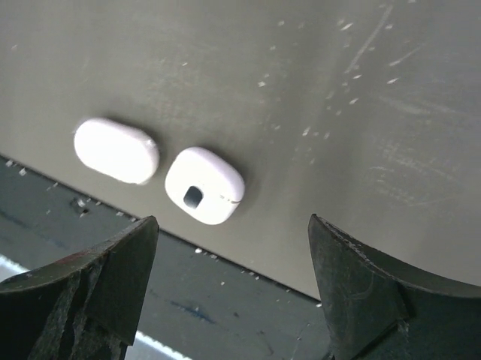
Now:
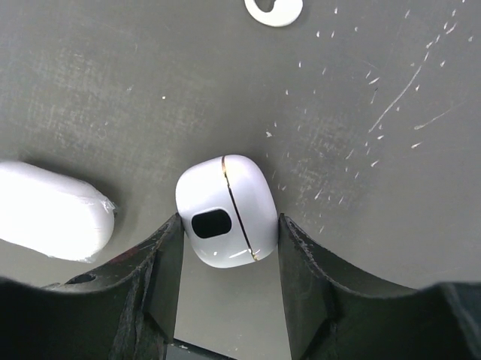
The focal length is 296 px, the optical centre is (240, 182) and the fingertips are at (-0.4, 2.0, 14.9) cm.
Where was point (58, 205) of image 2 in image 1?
[123, 144]
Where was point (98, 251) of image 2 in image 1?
[150, 177]
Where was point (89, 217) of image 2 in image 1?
[142, 154]
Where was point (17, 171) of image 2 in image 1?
[98, 124]
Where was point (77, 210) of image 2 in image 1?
[134, 149]
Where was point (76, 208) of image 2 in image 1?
[133, 147]
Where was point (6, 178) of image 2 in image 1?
[92, 128]
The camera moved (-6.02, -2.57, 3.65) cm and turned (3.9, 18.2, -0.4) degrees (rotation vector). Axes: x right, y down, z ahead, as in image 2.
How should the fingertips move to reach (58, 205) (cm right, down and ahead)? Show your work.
Same point in image 1: (123, 144)
Lens distortion: small
Corrected for the turn = (123, 144) rotated by (-3.9, -18.2, 0.4) degrees = (-5, 157)
Shift in x = -5 - 58 = -63 px
Pixels from centre = -5 - 240 = -245 px
Depth = (focal length * move right - pixels from centre * move ahead) / shift = (296 * (-6.02) - (-245) * 3.65) / (-63) = (-1781.92 - (-894.25)) / (-63) = -887.67 / (-63) = 14.1 cm
Right of the camera = (x - centre x) * depth / focal length = (58 - 240) * 14.1 / 296 = -8.7 cm
Down from the camera = (y - centre y) * depth / focal length = (205 - 182) * 14.1 / 296 = 1.1 cm
From the fingertips = (right, down, depth) - fingertips = (-8.7, 1.1, 14.1) - (-0.4, 2.0, 14.9) = (-8.3, -0.9, -0.8) cm
Between the fingers? no
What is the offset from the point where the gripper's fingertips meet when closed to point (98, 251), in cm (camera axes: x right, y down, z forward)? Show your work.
Same point in image 1: (150, 177)
Lens distortion: small
Corrected for the turn = (150, 177) rotated by (-3.9, -18.2, 0.4) degrees = (32, 197)
Shift in x = 32 - 98 = -66 px
Pixels from centre = 32 - 240 = -208 px
Depth = (focal length * move right - pixels from centre * move ahead) / shift = (296 * (-6.02) - (-208) * 3.65) / (-66) = (-1781.92 - (-759.2)) / (-66) = -1022.72 / (-66) = 15.5 cm
Right of the camera = (x - centre x) * depth / focal length = (98 - 240) * 15.5 / 296 = -7.4 cm
Down from the camera = (y - centre y) * depth / focal length = (251 - 182) * 15.5 / 296 = 3.6 cm
From the fingertips = (right, down, depth) - fingertips = (-7.4, 3.6, 15.5) - (-0.4, 2.0, 14.9) = (-7.0, 1.6, 0.6) cm
Between the fingers? no
